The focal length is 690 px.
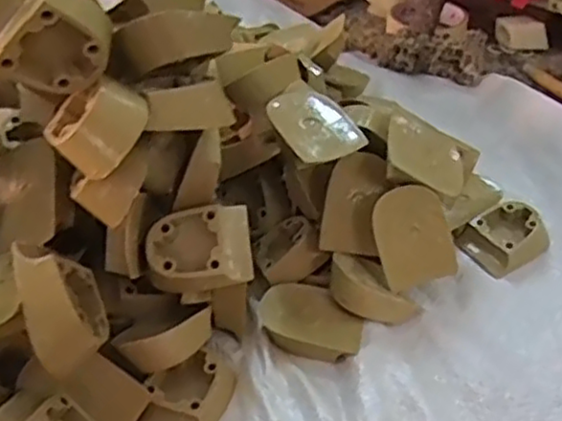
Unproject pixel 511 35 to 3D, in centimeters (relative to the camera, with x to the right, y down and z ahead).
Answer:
(23.0, -17.4, 68.8)

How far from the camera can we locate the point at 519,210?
450mm

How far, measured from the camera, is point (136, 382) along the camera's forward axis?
344mm

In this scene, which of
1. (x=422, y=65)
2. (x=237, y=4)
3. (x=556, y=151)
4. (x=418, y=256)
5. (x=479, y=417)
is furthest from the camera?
(x=237, y=4)

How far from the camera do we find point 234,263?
0.352 m

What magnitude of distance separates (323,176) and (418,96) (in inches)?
9.73

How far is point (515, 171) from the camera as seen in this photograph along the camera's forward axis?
519mm

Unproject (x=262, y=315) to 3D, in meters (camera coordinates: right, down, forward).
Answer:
(-0.010, 0.058, 0.384)

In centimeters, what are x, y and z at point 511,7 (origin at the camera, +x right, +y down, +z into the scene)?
(22.9, -20.2, 68.5)

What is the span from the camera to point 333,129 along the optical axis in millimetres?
380

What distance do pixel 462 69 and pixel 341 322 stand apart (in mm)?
337

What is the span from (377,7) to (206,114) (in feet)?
1.679

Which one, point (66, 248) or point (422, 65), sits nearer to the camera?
point (66, 248)

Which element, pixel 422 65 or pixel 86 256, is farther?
pixel 422 65

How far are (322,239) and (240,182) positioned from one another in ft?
0.232

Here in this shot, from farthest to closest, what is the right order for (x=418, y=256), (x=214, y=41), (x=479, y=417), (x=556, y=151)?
1. (x=556, y=151)
2. (x=418, y=256)
3. (x=479, y=417)
4. (x=214, y=41)

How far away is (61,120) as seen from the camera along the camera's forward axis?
0.303 metres

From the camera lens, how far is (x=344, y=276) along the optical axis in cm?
37.8

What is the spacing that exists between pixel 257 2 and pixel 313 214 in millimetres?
387

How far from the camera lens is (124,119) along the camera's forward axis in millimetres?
287

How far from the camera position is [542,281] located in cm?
42.3

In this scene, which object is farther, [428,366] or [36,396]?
[428,366]

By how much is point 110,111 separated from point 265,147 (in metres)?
0.151
